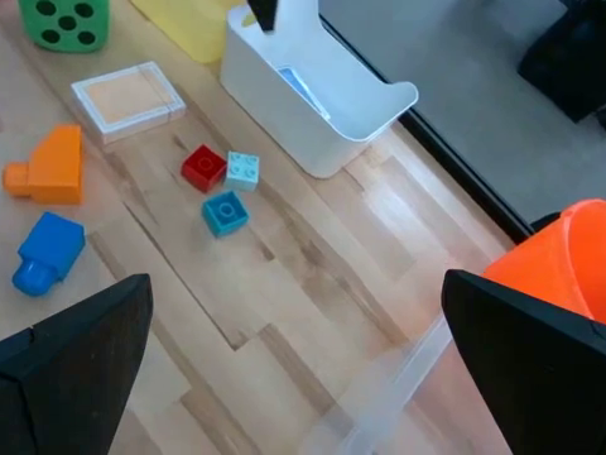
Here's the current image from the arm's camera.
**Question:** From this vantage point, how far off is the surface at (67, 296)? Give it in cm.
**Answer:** 31

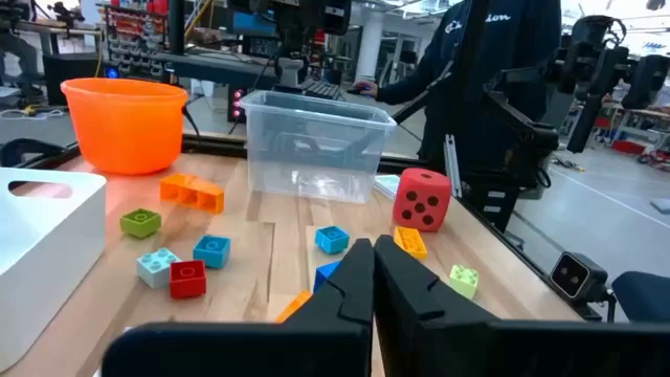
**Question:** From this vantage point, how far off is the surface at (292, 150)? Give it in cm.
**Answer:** 54

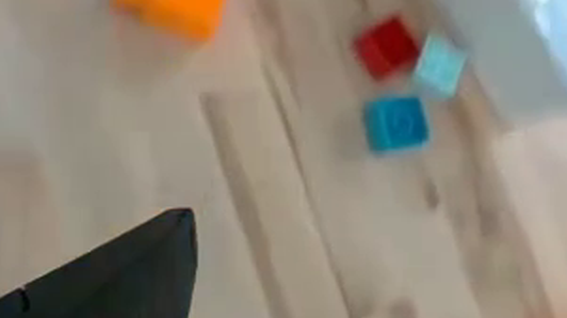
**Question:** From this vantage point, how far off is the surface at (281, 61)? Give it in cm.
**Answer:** 38

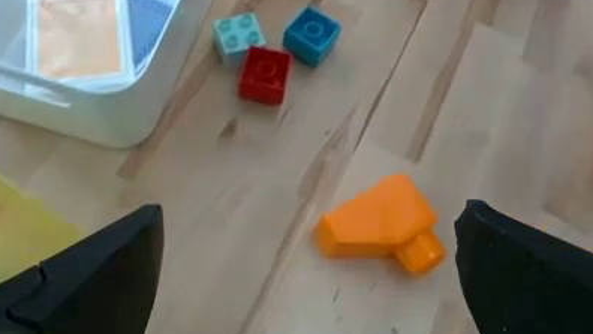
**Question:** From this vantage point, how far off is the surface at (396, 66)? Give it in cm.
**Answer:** 38

